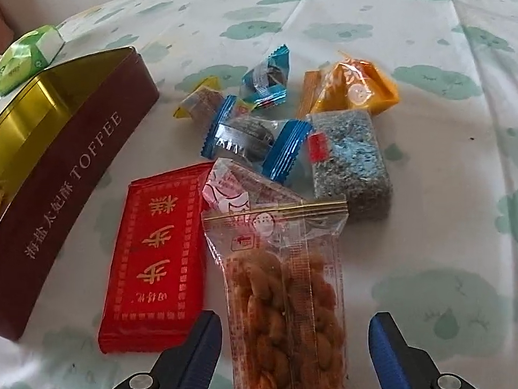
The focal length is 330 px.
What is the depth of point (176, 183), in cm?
17.6
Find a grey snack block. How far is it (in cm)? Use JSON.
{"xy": [352, 173], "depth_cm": 14.5}
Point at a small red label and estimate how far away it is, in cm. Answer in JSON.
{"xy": [317, 144], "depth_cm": 15.7}
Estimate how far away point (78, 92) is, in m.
0.278
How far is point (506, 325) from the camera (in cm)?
12.5
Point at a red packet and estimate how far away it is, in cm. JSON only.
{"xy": [156, 281], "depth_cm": 14.6}
